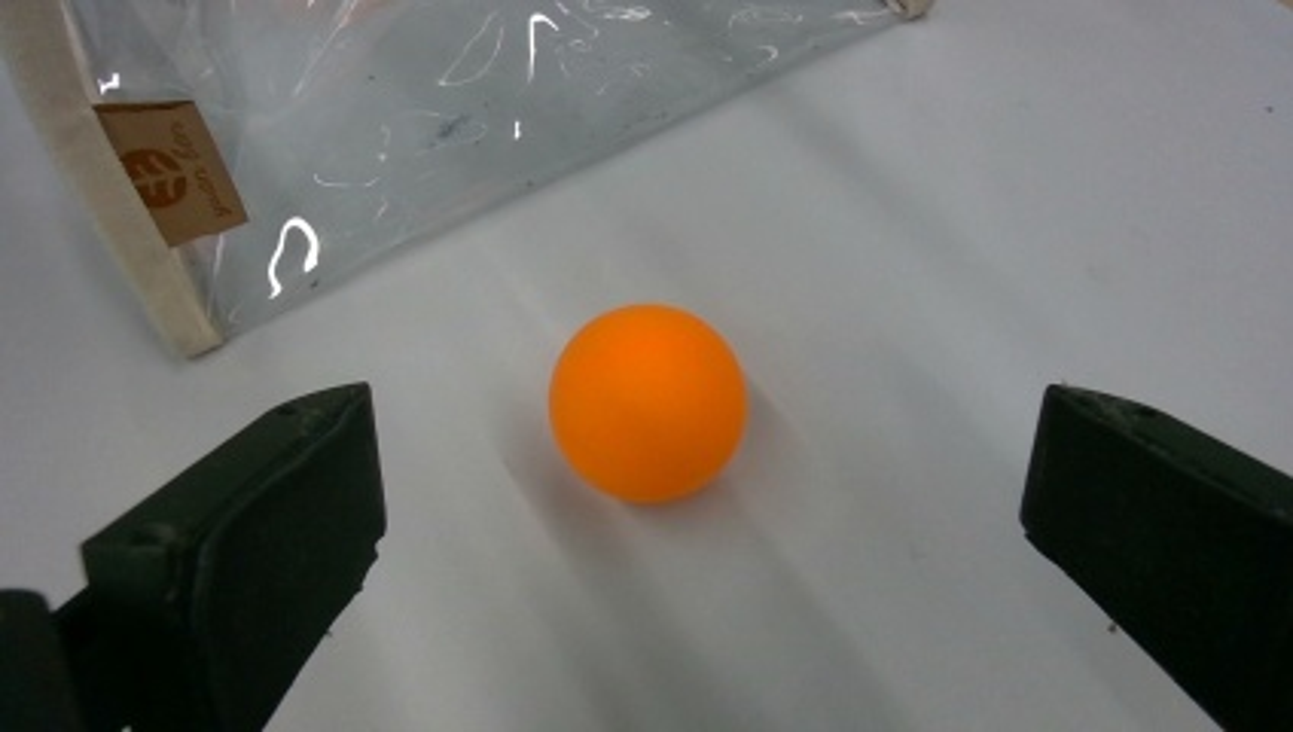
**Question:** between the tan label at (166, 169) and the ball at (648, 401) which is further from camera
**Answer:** It's the tan label.

